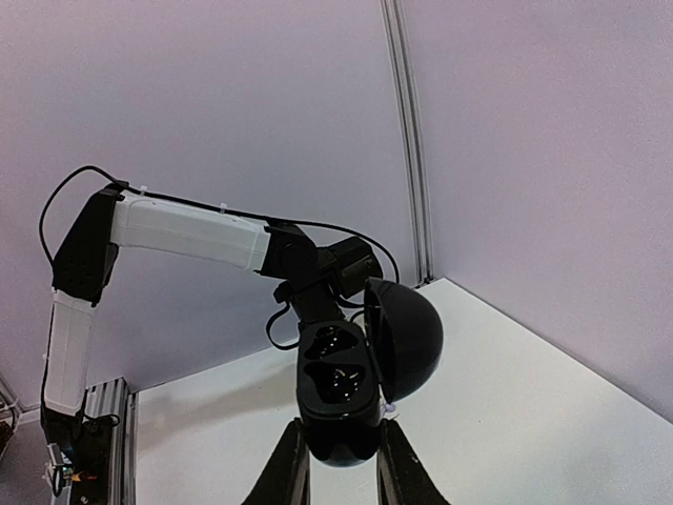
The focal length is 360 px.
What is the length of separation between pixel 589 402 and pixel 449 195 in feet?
1.511

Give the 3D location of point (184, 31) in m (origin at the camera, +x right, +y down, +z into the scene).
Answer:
(-0.260, -0.373, 0.490)

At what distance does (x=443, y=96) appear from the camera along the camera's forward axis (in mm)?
603

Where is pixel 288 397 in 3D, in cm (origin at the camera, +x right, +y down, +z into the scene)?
(-8.0, 23.6, 54.6)

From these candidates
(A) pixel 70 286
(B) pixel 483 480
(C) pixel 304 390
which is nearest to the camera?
(C) pixel 304 390

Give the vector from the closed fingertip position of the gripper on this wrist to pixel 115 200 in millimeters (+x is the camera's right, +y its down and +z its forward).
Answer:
(-230, -105, 224)

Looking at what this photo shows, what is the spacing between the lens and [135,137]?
0.519m

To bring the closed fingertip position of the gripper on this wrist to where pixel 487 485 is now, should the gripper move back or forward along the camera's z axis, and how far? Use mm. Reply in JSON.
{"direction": "forward", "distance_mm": 247}

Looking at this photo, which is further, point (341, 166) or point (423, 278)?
point (423, 278)

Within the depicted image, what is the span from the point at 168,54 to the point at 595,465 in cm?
87.0

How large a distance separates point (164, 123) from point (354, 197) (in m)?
0.395

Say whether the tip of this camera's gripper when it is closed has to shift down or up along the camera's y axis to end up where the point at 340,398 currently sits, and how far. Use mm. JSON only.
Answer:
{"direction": "up", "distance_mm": 19}

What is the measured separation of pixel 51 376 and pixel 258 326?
43.8 centimetres

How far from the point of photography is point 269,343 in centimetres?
75.3

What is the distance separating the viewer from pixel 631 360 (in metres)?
0.382

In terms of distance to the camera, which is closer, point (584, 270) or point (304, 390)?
point (304, 390)

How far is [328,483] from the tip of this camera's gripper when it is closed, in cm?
38.3

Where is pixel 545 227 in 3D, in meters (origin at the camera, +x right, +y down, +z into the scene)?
(0.320, -0.036, 0.490)

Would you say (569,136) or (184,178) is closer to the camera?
(569,136)

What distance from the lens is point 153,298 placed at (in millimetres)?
619

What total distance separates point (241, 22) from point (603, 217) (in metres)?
0.645

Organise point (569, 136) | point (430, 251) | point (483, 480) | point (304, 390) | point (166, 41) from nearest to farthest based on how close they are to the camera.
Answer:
point (304, 390)
point (483, 480)
point (569, 136)
point (166, 41)
point (430, 251)

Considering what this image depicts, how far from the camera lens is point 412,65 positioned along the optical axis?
2.112ft

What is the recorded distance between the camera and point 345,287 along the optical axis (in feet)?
1.511

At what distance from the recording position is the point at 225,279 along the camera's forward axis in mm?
668

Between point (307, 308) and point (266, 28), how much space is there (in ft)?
1.589

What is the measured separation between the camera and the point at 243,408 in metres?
0.534
